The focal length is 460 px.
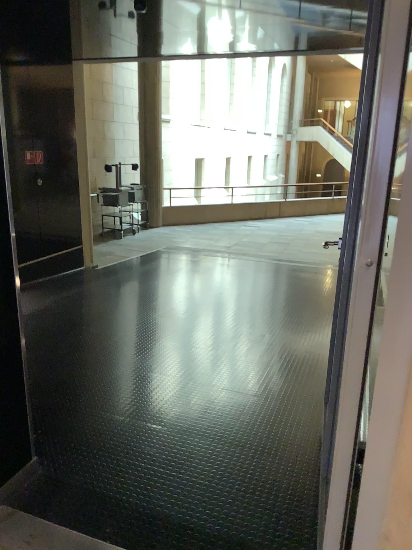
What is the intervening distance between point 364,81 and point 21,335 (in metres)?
1.74

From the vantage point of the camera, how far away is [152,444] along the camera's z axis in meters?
2.47

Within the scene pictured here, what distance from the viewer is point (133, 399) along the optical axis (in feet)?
9.67

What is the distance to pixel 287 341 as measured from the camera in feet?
13.2

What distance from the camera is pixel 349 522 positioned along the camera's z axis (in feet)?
4.45

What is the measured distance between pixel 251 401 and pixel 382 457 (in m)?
1.90

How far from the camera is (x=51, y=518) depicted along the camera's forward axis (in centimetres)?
195

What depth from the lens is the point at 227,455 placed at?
241 centimetres

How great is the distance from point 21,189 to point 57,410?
4.63ft

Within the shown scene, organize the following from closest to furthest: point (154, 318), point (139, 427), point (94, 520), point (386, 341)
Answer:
point (386, 341) → point (94, 520) → point (139, 427) → point (154, 318)

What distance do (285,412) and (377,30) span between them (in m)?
2.15

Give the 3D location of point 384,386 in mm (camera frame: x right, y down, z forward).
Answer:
(432, 276, 1112)

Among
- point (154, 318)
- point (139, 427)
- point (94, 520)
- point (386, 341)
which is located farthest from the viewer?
point (154, 318)

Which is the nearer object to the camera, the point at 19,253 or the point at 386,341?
the point at 386,341

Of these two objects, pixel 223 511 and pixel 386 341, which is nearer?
pixel 386 341

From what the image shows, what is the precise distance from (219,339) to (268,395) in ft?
3.39

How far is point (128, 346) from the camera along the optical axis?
384cm

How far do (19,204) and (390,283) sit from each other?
1.53 metres

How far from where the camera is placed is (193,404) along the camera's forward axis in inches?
116

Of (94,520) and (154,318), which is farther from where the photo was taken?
(154,318)

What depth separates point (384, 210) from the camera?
1080 mm

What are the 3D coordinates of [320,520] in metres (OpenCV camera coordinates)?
(0.37, 0.80, 1.48)

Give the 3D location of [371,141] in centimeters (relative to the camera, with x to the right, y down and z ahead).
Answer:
(51, -41, 142)
